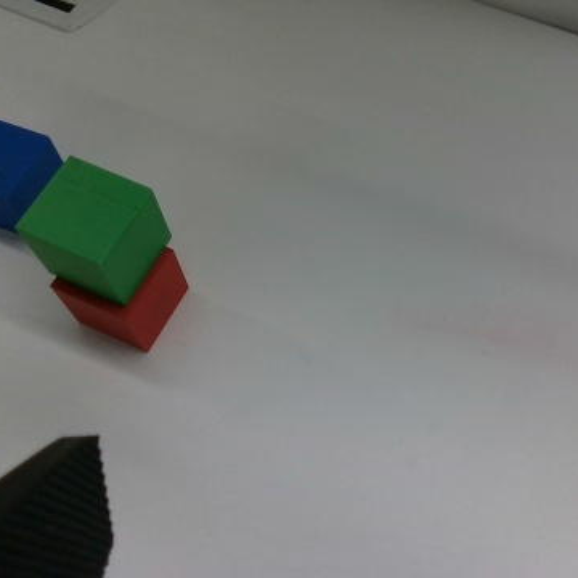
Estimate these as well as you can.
lateral correction for the small matte solid-red cube at (132,321): left
fingertip-to-green cube at (92,227) lateral offset: left 13.6 cm
the small matte solid-red cube at (132,321) approach depth from fingertips: 28.5 cm
forward distance from the jaw tips along the tool axis to the green cube at (92,227): 26.6 cm
